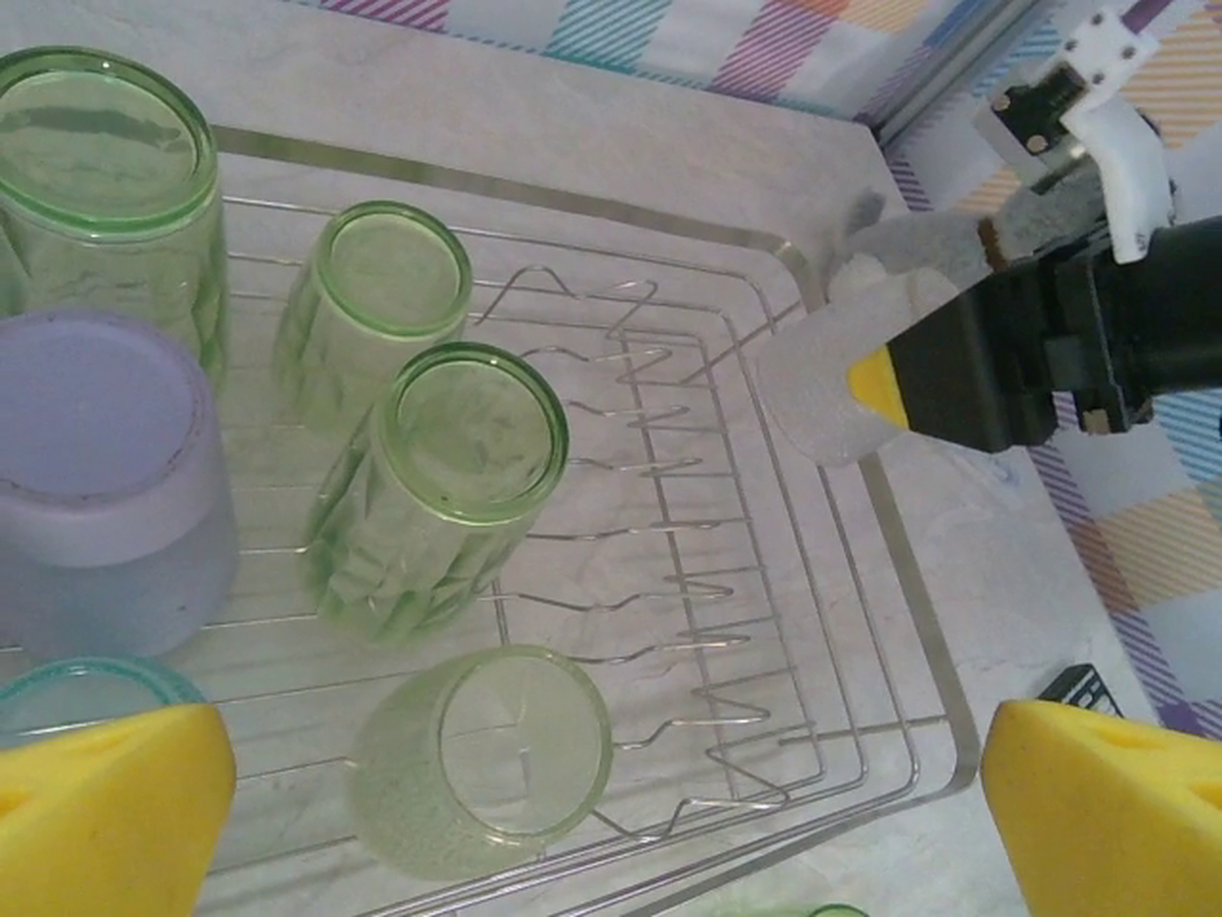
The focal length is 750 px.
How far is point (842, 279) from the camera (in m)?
0.59
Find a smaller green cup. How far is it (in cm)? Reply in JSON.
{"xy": [373, 287], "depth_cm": 28.8}
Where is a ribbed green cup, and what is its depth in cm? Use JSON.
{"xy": [449, 478], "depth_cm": 22.1}
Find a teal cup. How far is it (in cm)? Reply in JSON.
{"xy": [67, 692], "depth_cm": 18.9}
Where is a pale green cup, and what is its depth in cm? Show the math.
Position in the image: (487, 755)
Endpoints: (434, 666), (523, 859)
Size in the image = sqrt((523 - 434)^2 + (859 - 666)^2) = 213 px
Physical size: about 6.0 cm
Distance from the camera = focal length * physical size / size in the image = 750 * 6.0 / 213 = 21.1 cm
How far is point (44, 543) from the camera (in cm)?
18.7
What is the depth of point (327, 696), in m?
0.33
